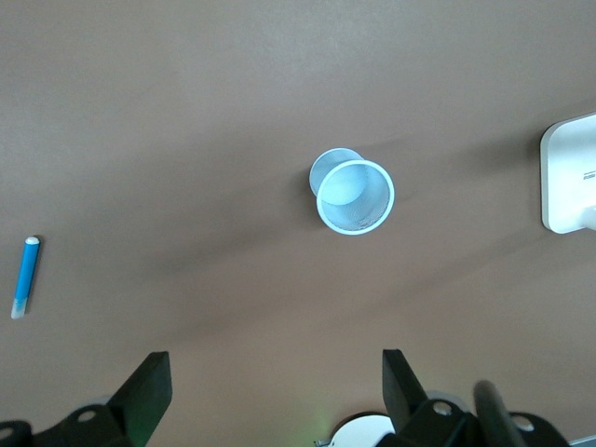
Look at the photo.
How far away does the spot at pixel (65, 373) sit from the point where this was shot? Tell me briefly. About 57.7 centimeters from the camera.
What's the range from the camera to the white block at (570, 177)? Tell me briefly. I'd say 51.2 centimeters.
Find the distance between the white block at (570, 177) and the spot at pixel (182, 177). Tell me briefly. About 54.6 centimeters.
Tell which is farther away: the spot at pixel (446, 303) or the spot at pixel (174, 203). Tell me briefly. Farther: the spot at pixel (446, 303)
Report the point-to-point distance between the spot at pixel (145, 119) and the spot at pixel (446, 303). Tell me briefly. Somewhere around 52.6 centimeters.
